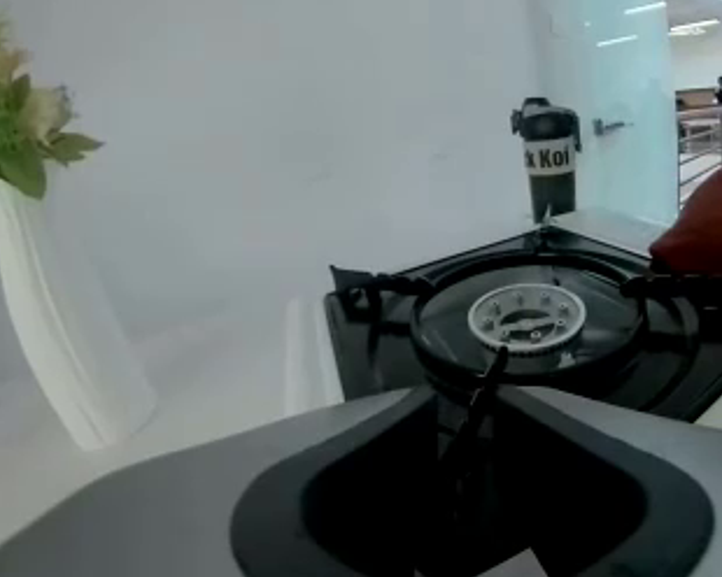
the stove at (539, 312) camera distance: 0.19 m
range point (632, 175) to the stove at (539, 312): 1.77 m
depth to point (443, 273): 0.26 m
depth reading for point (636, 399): 0.12 m
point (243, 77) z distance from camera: 0.81 m
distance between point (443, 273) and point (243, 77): 0.85 m
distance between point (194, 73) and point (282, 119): 0.26 m
